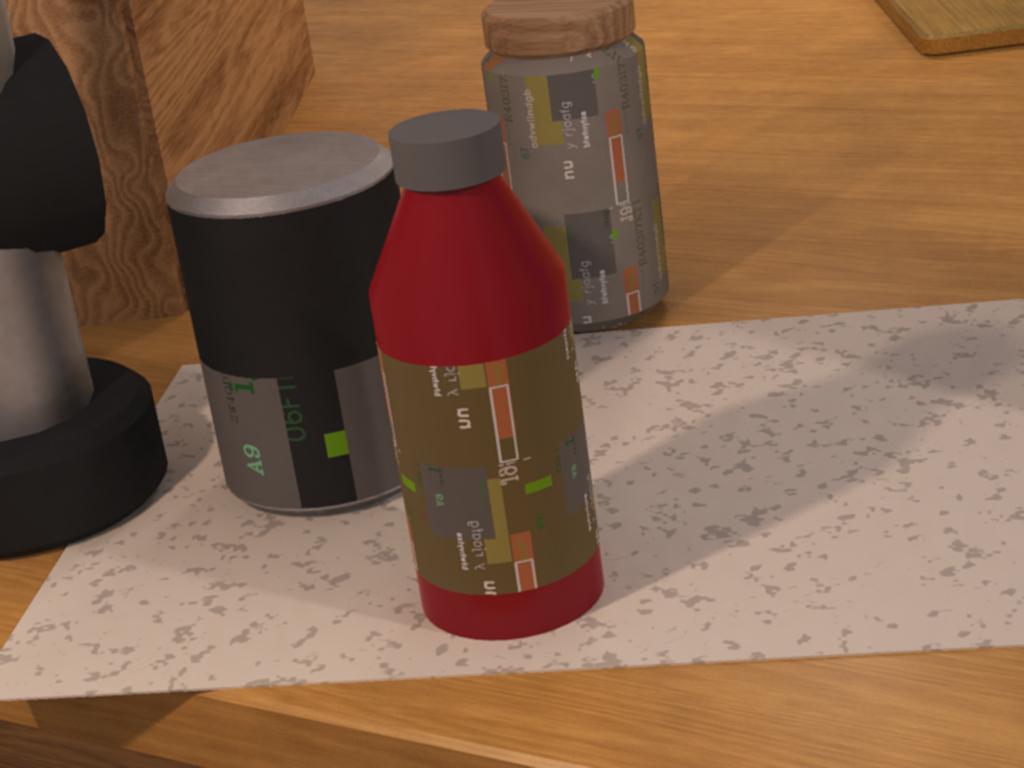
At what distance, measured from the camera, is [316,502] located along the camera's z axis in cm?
61.8

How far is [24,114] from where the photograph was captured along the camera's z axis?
23.32 inches

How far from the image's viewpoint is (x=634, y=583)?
559 mm

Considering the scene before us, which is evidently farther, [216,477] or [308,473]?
[216,477]

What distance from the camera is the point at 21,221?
59.9 centimetres

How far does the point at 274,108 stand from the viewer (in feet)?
3.398

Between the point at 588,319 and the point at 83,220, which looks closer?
the point at 83,220

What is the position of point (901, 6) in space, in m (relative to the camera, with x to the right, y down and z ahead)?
(0.222, -0.215, 1.087)

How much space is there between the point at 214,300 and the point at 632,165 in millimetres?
188

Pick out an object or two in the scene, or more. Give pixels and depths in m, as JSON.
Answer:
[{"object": "can", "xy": [291, 315], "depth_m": 0.592}]

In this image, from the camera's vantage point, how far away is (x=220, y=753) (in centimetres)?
54.4

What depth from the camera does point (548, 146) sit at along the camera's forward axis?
0.702m

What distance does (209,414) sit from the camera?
71.2cm

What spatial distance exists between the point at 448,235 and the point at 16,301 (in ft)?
0.595

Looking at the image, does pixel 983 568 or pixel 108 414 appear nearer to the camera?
pixel 983 568

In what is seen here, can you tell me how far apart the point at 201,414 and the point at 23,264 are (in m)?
0.120

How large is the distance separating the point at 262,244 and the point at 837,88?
495 millimetres

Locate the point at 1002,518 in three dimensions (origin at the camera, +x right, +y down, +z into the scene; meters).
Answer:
(0.145, 0.040, 0.566)
